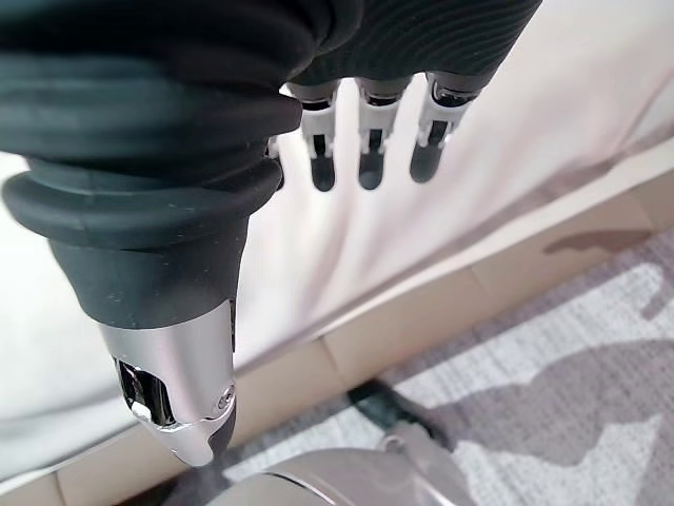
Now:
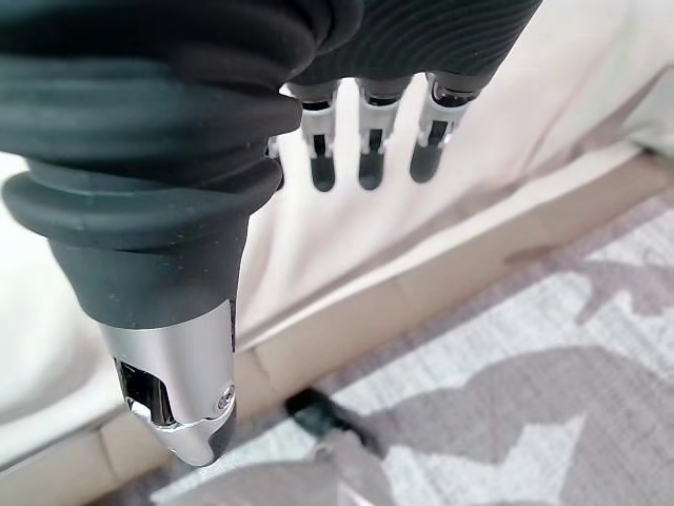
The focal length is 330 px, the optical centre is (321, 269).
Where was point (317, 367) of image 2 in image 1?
[384, 357]
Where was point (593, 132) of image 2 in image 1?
out of view
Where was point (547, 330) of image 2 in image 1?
[638, 323]
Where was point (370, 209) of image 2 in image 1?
[442, 197]
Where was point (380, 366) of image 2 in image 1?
[446, 358]
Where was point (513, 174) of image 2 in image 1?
[609, 151]
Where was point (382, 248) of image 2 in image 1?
[457, 235]
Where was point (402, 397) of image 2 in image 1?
[470, 391]
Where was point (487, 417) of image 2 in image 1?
[566, 416]
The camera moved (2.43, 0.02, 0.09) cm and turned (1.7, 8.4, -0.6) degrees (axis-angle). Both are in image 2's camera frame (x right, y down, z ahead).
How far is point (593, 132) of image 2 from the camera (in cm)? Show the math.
Match in image 1: out of view, so can't triangulate
Estimated depth ≈ 41.0 cm
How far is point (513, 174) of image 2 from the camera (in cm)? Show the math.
Match in image 1: (609, 151)
Lens distortion: small
Corrected for the turn = (609, 151) rotated by (-1.7, -8.4, 0.6) degrees = (532, 176)
Disparity in x = 532 - 513 = 19 px
Pixels from centre = 532 - 321 = 211 px
Depth = (focal length × move right - pixels from centre × move ahead) / disparity = (330 × 2.43 - 211 × 0.09) / 19 = (801.9 - 18.99) / 19 = 782.91 / 19 = 41.2 cm
